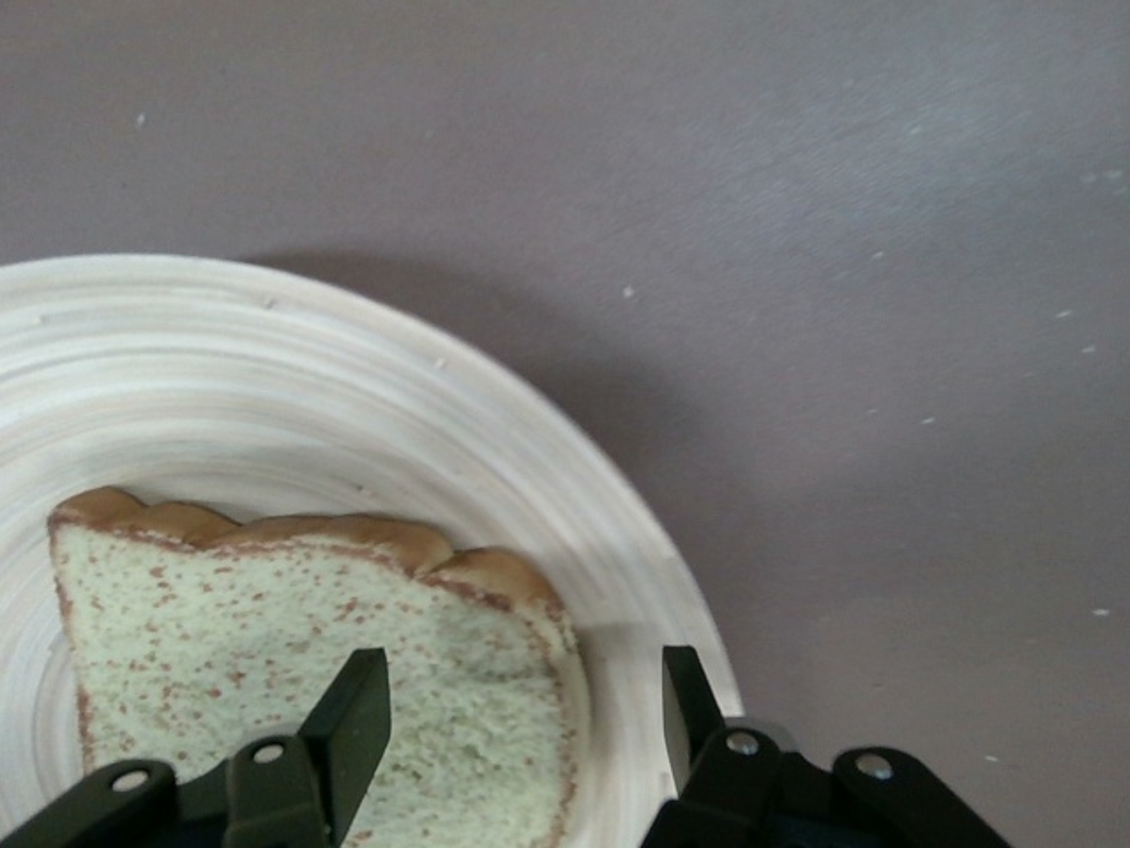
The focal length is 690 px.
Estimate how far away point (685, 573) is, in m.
0.164
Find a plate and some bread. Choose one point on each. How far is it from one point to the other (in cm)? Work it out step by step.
Plate: at (267, 371), depth ≈ 16.5 cm
Bread: at (267, 636), depth ≈ 18.2 cm
Gap in the image plane ≈ 7.0 cm
Depth gap = 18.2 - 16.5 = 1.7 cm
Distance = √(gap in the image plane² + depth gap²) = √(7.0² + 1.7²) = 7.2 cm
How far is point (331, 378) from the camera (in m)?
0.164
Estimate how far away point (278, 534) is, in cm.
18.0
